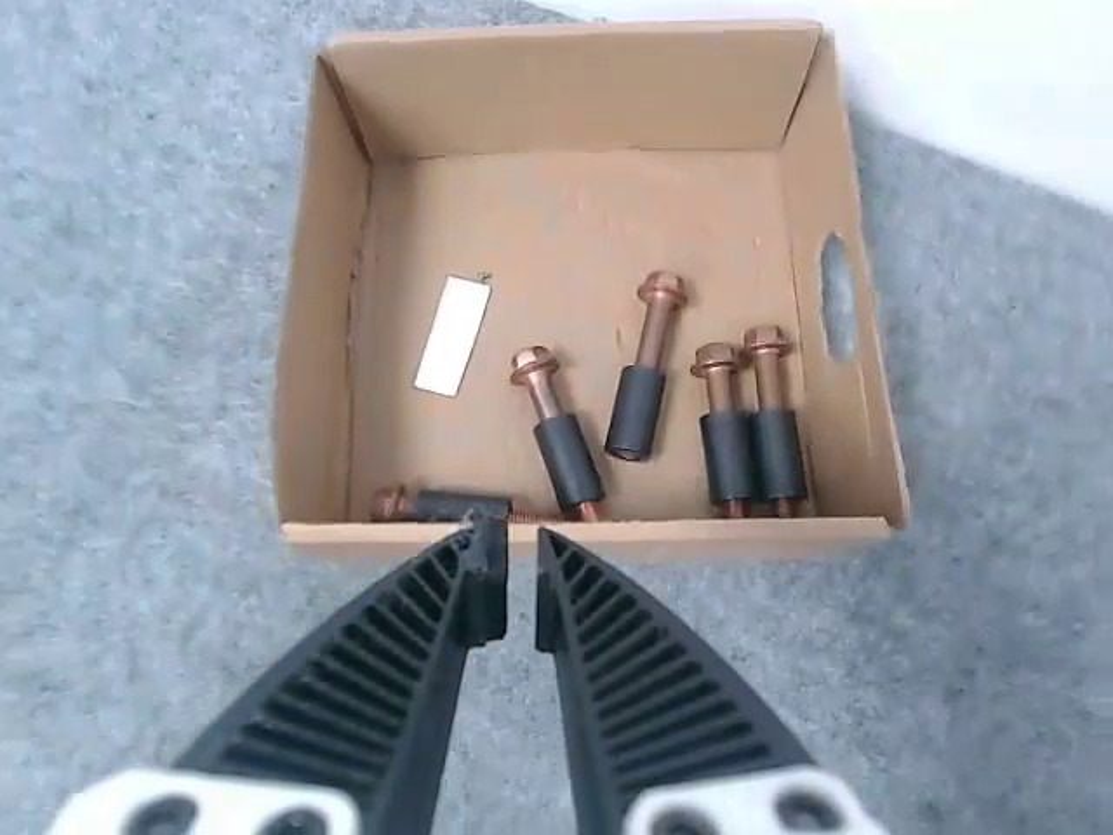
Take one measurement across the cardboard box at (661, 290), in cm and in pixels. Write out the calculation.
True span: about 19.7 cm
Endpoints: (290, 296), (870, 287)
Span in pixels = sqrt((870 - 290)^2 + (296 - 287)^2) = 580 px
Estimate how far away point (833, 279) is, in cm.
30.9
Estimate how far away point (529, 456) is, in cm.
30.9
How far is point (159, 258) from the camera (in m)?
0.337
